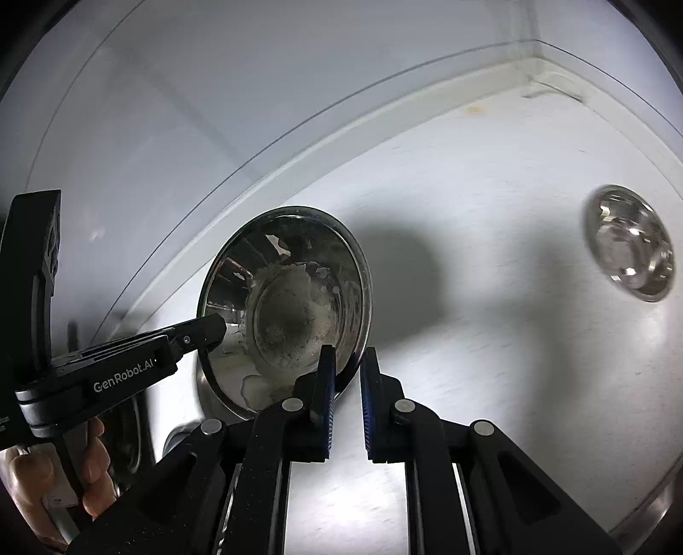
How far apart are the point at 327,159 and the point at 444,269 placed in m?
0.252

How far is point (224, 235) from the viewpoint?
0.418 meters

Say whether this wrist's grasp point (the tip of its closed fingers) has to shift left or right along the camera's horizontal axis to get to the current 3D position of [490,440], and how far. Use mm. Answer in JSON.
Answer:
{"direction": "right", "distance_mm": 40}

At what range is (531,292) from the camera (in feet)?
0.662

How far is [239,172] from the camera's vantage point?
369mm

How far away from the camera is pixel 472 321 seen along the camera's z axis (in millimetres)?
220

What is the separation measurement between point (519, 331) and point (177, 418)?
50.5 centimetres

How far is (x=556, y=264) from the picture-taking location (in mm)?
196

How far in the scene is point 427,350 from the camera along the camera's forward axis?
228mm

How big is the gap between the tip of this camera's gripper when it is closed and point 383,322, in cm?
13.6

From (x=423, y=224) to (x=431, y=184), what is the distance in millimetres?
63

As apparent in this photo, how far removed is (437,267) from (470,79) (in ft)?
1.162

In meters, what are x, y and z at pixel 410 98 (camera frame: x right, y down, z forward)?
(0.109, -0.288, 0.334)

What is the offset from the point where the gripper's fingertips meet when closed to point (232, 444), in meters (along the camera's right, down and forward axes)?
(-0.032, 0.011, -0.069)

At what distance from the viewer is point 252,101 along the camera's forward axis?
0.966 feet

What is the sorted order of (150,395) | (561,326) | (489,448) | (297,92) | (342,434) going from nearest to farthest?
(489,448), (561,326), (342,434), (297,92), (150,395)

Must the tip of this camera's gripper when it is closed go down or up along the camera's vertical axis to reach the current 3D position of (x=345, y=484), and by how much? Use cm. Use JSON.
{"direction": "down", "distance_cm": 16.7}

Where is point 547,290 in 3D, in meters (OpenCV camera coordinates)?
(0.197, 0.010, 0.193)

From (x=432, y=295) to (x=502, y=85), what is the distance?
17.06 inches

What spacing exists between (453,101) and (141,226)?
57.4 centimetres

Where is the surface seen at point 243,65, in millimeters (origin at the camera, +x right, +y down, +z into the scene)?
(-131, -286, 246)

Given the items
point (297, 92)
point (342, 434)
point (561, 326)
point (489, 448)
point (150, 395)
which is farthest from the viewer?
point (150, 395)

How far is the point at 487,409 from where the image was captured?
182 millimetres

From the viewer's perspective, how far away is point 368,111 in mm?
350

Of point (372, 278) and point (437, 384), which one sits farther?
point (372, 278)

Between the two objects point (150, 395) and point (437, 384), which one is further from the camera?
point (150, 395)
